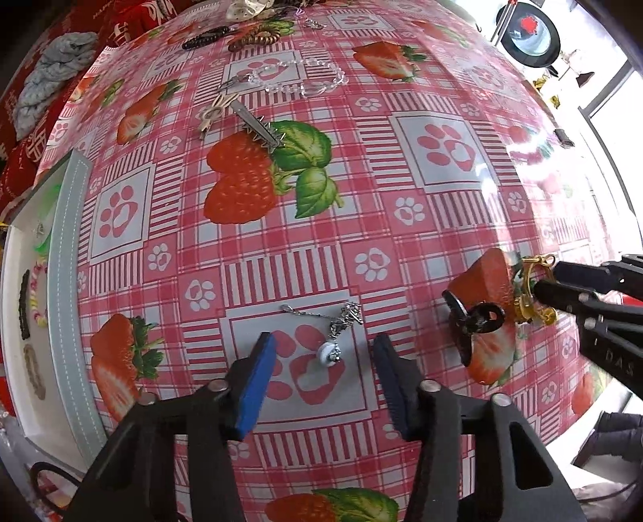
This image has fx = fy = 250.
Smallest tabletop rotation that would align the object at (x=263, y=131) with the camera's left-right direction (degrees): 47 degrees
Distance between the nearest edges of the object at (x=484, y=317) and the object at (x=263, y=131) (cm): 12.8 centimetres
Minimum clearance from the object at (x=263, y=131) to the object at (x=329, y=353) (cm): 9.6 centimetres
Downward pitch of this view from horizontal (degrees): 77 degrees
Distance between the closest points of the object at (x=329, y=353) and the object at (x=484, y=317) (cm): 4.3 centimetres
